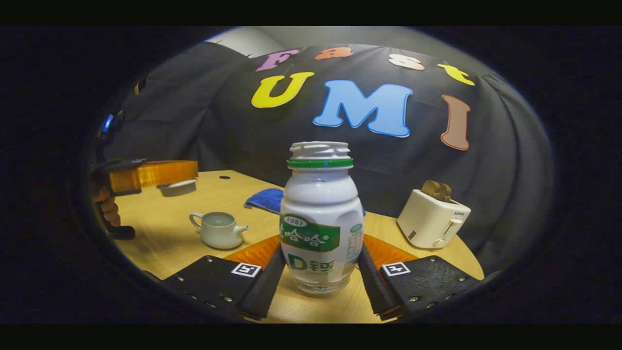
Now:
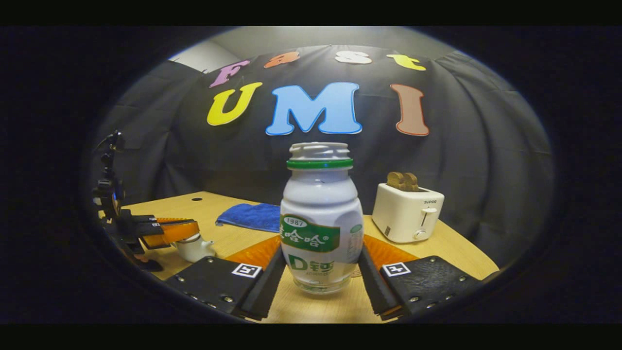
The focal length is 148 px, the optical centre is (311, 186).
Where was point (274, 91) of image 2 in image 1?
[326, 83]
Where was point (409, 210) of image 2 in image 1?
[439, 219]
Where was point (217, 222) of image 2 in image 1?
[247, 205]
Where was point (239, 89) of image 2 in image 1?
[289, 76]
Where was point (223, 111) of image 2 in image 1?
[270, 95]
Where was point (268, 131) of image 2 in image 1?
[316, 121]
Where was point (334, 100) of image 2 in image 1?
[387, 101]
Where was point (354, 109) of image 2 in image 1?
[405, 113]
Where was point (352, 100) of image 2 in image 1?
[404, 104]
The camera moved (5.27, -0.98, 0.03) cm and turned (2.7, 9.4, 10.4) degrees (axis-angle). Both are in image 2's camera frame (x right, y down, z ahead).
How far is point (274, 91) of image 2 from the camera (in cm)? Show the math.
Match in image 1: (326, 83)
Lens distortion: too large to triangulate
Depth ~ 47.0 cm
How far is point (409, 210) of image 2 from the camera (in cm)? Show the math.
Match in image 1: (439, 219)
Lens distortion: too large to triangulate
Depth ~ 26.0 cm
